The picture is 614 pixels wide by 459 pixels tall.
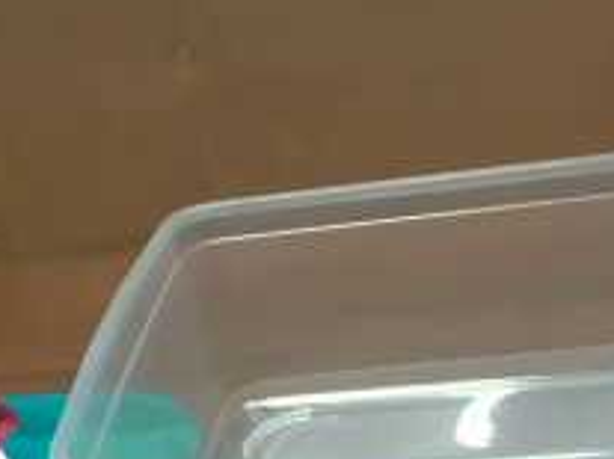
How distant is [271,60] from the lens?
0.602m

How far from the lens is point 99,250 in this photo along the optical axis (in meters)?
0.663

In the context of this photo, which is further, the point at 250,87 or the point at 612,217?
the point at 250,87

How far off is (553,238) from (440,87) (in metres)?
0.213

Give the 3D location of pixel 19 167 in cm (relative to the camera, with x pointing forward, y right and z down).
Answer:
(65.1, -19.7, -4.2)

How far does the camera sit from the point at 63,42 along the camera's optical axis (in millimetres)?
609

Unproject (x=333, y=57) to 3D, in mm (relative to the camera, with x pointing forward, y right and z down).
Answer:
(597, 16, -105)

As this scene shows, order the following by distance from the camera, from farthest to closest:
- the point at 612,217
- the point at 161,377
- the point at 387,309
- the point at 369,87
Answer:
the point at 369,87 > the point at 387,309 > the point at 612,217 > the point at 161,377

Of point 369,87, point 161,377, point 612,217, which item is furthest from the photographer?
point 369,87

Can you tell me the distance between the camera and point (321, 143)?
622 millimetres

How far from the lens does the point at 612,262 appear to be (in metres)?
0.411

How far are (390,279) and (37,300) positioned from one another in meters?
0.282

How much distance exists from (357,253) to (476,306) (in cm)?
5.9

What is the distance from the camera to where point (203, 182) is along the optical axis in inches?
25.28

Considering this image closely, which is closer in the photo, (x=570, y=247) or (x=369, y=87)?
(x=570, y=247)

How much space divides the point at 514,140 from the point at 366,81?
0.100 metres

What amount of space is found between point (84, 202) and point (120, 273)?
0.221 ft

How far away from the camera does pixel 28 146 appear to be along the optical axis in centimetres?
64.4

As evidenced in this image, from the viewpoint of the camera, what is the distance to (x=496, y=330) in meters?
0.433

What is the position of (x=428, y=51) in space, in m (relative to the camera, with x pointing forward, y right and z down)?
(0.590, 0.073, -0.107)

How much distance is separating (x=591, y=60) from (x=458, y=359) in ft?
0.777

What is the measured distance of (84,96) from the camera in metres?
0.624
